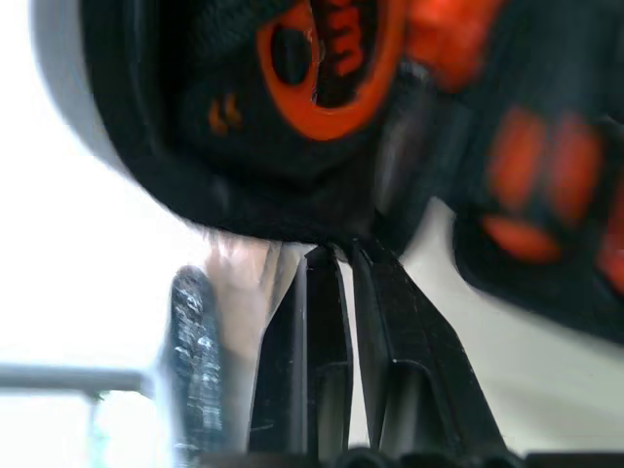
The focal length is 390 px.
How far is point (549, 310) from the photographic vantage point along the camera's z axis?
0.115 m

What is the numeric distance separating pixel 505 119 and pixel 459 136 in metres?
0.015

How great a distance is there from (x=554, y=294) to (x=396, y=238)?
0.050m

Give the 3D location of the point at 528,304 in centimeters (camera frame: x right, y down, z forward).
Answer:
(6.8, 2.2, 11.9)

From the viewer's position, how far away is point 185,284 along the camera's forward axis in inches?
13.22

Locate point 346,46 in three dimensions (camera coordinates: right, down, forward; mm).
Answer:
(9, -47, 95)

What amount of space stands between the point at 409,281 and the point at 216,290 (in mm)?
264

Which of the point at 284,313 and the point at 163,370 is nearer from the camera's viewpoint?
the point at 284,313

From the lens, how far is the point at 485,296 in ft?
0.443

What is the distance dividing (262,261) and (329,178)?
18.4 centimetres

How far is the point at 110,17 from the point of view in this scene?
2.65 inches

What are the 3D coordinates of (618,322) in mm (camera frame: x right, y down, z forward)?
(83, 24, 103)

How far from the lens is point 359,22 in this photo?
96 mm

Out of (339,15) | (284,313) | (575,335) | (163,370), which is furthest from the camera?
(163,370)

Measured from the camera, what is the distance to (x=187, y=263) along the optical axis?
38.5 cm

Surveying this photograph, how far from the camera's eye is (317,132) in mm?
89

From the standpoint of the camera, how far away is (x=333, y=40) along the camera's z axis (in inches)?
3.59

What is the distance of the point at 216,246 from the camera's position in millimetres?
329

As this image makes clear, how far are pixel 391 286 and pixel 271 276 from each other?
0.205 meters

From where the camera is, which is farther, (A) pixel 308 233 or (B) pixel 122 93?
(A) pixel 308 233

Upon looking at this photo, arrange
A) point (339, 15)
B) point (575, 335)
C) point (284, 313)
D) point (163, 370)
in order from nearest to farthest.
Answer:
point (284, 313), point (339, 15), point (575, 335), point (163, 370)

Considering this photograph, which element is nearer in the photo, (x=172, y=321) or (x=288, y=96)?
(x=288, y=96)
